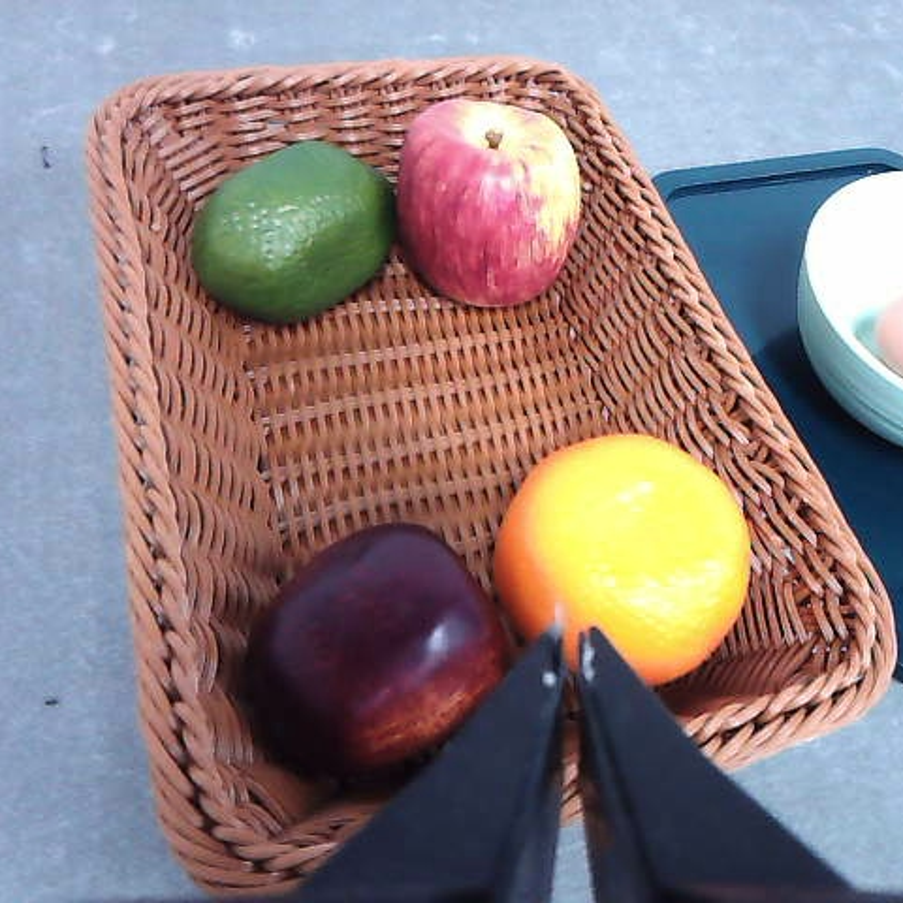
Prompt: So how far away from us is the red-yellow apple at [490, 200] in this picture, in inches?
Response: Roughly 12.0 inches from the viewpoint.

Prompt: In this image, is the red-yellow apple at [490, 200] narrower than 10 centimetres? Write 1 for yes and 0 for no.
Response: 1

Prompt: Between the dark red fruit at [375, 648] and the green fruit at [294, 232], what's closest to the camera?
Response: The dark red fruit is the nearer one.

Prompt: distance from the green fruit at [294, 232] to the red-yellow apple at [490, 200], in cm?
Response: My estimate is 6.9 centimetres.

